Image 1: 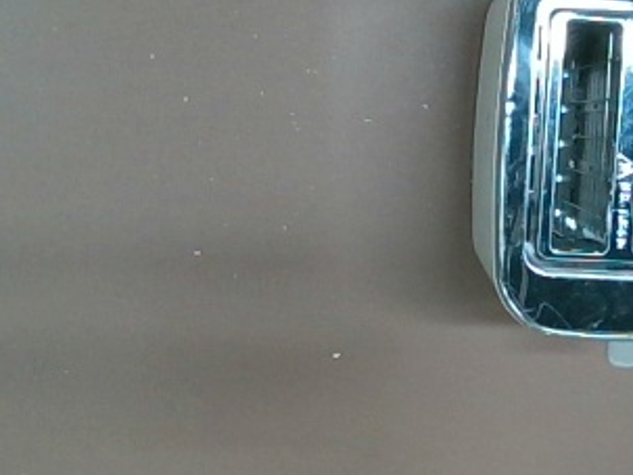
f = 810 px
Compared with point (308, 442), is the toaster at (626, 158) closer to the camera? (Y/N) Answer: Y
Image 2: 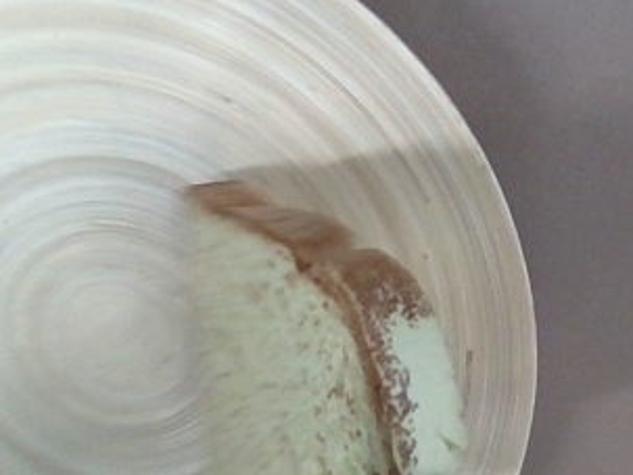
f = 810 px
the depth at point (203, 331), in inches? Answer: Around 9.9 inches.
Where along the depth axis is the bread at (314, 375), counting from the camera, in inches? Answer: It's roughly 7.1 inches from the lens.
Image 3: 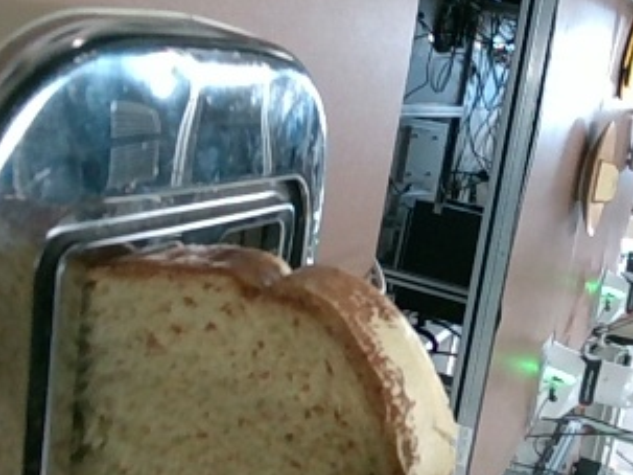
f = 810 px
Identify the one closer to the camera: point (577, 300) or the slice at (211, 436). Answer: The slice at (211, 436) sits closer.
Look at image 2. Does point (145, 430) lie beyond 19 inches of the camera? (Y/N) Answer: N
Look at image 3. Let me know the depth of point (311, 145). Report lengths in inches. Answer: 10.7 inches, roughly.
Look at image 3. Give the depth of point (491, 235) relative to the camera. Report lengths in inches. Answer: Around 56.3 inches.
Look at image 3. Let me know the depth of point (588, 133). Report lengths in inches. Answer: Its depth is about 74.9 inches.
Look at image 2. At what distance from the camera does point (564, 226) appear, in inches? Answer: It's 11.1 inches away.
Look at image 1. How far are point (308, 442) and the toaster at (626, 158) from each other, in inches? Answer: Just about 14.7 inches.
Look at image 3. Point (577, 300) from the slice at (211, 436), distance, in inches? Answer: Estimated: 91.2 inches.
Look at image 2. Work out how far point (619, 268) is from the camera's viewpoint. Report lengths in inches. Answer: Somewhere near 11.2 inches.
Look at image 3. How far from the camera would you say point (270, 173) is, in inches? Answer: Depth: 9.9 inches.
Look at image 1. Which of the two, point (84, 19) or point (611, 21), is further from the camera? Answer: Point (84, 19) is the more distant one.
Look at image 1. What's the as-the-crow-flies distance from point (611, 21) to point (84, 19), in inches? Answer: Straight line: 16.2 inches.
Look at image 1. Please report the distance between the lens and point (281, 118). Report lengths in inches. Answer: That's 26.0 inches.
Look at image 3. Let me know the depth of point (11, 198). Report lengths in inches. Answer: Somewhere near 6.6 inches.
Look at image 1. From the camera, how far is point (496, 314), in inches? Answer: Somewhere near 26.2 inches.
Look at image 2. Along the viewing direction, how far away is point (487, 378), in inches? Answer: Depth: 10.7 inches.
